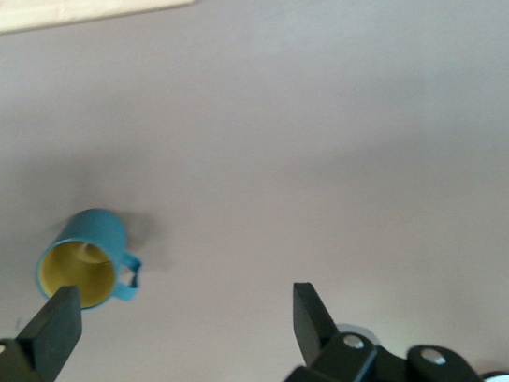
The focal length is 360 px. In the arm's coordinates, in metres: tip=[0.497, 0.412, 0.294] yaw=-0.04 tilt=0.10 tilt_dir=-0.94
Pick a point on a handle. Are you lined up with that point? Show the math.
Handle: at (123, 292)
Spot straight below the gripper: (186, 161)
Offset right in the image ≈ -0.077 m
Offset up in the image ≈ -0.139 m
Image right, in the arm's axes = (cos(yaw), sin(yaw)) = (cos(-0.04), sin(-0.04)) = (0.999, -0.040)
Image up, in the arm's axes = (-sin(yaw), cos(yaw)) = (0.040, 0.999)
Move = offset right * image right + offset up * image up = -0.077 * (0.999, -0.040) + (-0.139) * (0.040, 0.999) = (-0.082, -0.136) m
New position = tip + move = (0.497, 0.412) + (-0.082, -0.136) = (0.415, 0.276) m
Distance to move = sqrt((-0.082)^2 + (-0.136)^2) = 0.159 m
Lined up (within 0.02 m)? 0.159 >= 0.02, so no
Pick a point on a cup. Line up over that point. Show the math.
Cup: at (88, 256)
Spot straight below the gripper: (186, 161)
Offset right in the image ≈ -0.127 m
Offset up in the image ≈ -0.116 m
Image right, in the arm's axes = (cos(yaw), sin(yaw)) = (cos(-0.04), sin(-0.04)) = (0.999, -0.040)
Image up, in the arm's axes = (-sin(yaw), cos(yaw)) = (0.040, 0.999)
Move = offset right * image right + offset up * image up = -0.127 * (0.999, -0.040) + (-0.116) * (0.040, 0.999) = (-0.132, -0.111) m
New position = tip + move = (0.497, 0.412) + (-0.132, -0.111) = (0.365, 0.301) m
Distance to move = sqrt((-0.132)^2 + (-0.111)^2) = 0.172 m
Lined up before moving (within 0.02 m)? 0.172 >= 0.02, so no
